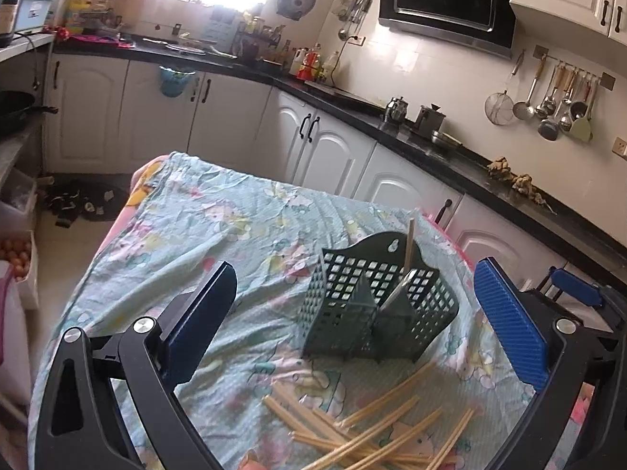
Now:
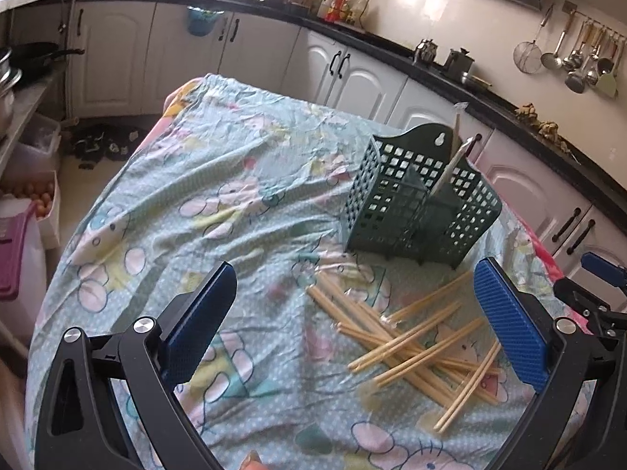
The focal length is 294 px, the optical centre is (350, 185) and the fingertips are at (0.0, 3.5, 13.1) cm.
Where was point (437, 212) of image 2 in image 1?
[390, 322]
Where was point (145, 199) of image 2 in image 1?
[109, 308]
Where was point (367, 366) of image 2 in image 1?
[321, 469]
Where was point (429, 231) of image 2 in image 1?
[384, 335]
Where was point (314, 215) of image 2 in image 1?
[271, 320]
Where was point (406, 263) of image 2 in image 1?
[363, 363]
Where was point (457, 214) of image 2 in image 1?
[410, 321]
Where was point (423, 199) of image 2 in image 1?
[373, 314]
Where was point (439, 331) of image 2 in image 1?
[395, 429]
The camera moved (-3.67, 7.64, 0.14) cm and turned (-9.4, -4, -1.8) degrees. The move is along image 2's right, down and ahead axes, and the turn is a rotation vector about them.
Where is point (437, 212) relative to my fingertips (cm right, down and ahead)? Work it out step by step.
In image 1: (390, 322)
Lens distortion: too large to triangulate
Depth by eye ~ 32.8 cm
Right of the camera ~ 10.0 cm
Down from the camera ~ 3.1 cm
From the fingertips = (right, down, depth) - fingertips = (10.0, 3.1, 32.8) - (0.0, 3.5, 13.1) = (10.0, -0.4, 19.7) cm
Would the fingertips close on that exact spot? no
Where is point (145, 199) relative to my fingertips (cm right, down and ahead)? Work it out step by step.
In image 1: (109, 308)
Lens distortion: too large to triangulate
Depth by eye ~ 26.3 cm
Right of the camera ~ -22.4 cm
Down from the camera ~ 1.5 cm
From the fingertips = (right, down, depth) - fingertips = (-22.4, 1.5, 26.3) - (0.0, 3.5, 13.1) = (-22.4, -2.0, 13.2) cm
Would the fingertips close on that exact spot? no
